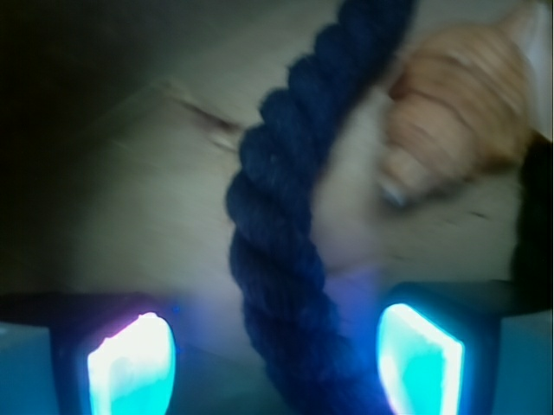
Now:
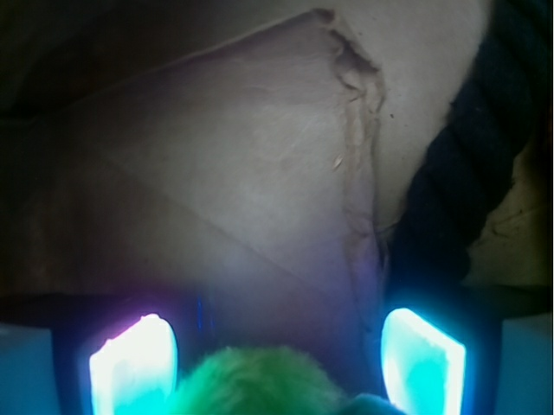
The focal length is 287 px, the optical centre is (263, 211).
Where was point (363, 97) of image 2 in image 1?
moved
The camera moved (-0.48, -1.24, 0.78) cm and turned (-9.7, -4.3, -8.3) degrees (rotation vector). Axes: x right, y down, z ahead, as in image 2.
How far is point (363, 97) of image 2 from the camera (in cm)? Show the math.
Match in image 1: it moved, so can't triangulate
Depth by eye: about 8.4 cm
